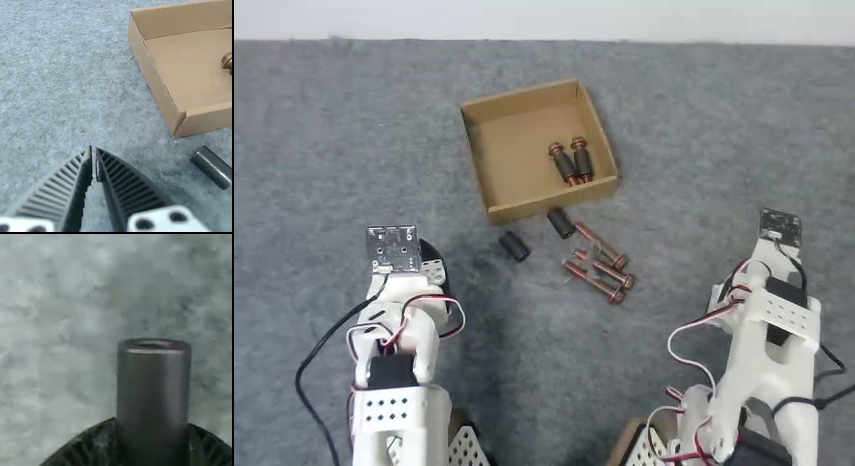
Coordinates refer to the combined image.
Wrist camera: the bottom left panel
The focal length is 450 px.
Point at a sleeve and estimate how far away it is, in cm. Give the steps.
Pixel: (152, 408)
Edge pixels: (116, 412), (187, 413)
Apparent span = sqrt((187 - 116)**2 + (413 - 412)**2) = 71 px
Real span ~ 1.8 cm
Distance = focal length * real span / apparent span = 450 * 1.8 / 71 = 11.4 cm
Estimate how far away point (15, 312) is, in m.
0.123
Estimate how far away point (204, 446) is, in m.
0.116
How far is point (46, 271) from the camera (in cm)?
12.0
